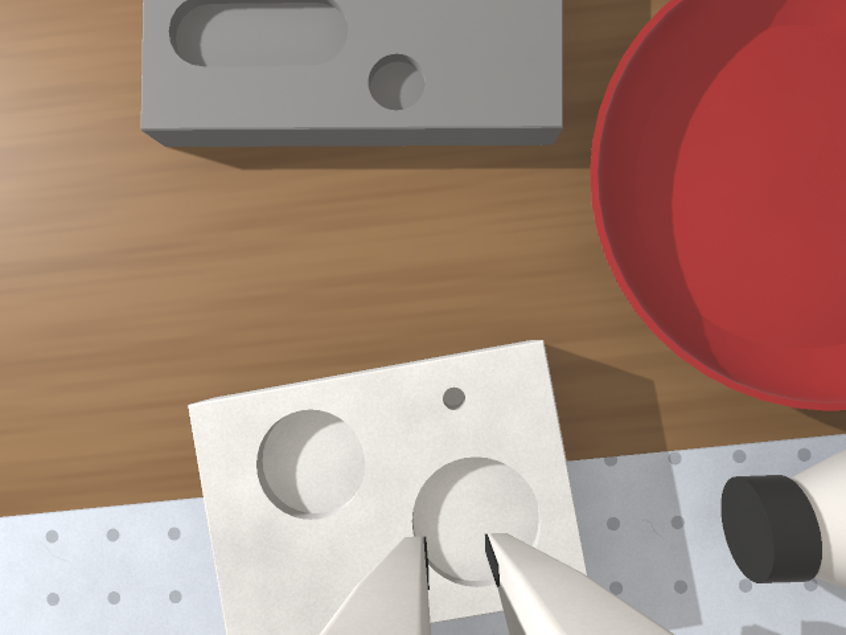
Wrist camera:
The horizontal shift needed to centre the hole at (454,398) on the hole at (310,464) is 1.9in.
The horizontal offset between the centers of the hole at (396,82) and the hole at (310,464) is 4.9in.
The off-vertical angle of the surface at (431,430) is 90 degrees.
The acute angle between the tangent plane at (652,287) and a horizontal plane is 30 degrees.
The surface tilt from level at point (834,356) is 26 degrees.
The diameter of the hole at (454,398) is 0.3in.
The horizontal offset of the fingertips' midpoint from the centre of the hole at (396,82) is 5.4in.
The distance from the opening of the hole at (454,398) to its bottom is 0.5in.
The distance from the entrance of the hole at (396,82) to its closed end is 0.2in.
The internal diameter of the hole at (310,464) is 1.3in.
